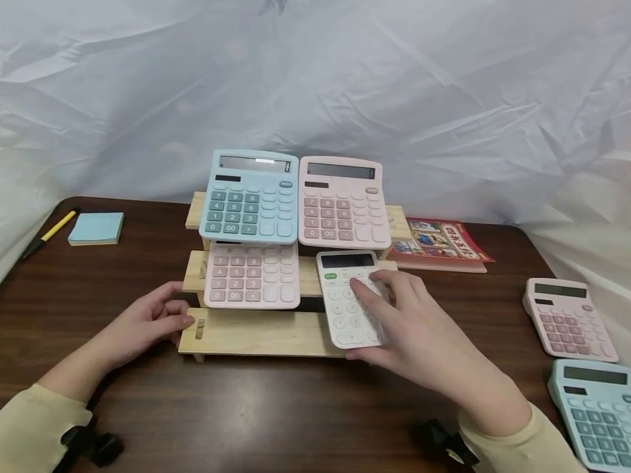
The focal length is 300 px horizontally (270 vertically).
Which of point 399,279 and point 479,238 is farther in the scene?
point 479,238

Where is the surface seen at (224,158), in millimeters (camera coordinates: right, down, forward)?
(-124, -119, 405)

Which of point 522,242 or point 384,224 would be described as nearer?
point 384,224

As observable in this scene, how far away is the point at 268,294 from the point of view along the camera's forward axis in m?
0.377

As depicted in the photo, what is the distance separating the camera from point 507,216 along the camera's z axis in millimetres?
684

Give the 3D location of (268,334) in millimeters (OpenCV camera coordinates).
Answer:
(-64, 148, 413)

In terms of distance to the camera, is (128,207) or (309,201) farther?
(128,207)

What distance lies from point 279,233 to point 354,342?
17.2cm

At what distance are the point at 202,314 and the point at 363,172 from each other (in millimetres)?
317

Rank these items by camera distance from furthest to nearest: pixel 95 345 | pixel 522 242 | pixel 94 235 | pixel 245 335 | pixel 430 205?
pixel 522 242, pixel 430 205, pixel 94 235, pixel 245 335, pixel 95 345

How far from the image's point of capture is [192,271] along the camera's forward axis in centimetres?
39.0

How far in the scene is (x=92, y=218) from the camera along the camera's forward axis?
530 mm

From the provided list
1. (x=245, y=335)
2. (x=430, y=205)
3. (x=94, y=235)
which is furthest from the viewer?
(x=430, y=205)

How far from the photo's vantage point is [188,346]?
1.255 feet

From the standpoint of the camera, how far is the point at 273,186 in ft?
1.328

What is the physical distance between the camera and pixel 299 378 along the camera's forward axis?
0.434 m

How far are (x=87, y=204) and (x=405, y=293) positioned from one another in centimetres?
64.8

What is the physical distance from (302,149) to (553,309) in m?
0.525

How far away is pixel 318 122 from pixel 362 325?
31.6cm

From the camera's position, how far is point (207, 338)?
394 millimetres

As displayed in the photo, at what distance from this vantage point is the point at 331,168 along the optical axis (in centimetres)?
43.2

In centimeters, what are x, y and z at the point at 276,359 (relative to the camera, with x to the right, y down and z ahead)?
(-5.7, 19.8, 43.8)

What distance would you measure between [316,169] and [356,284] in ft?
0.603
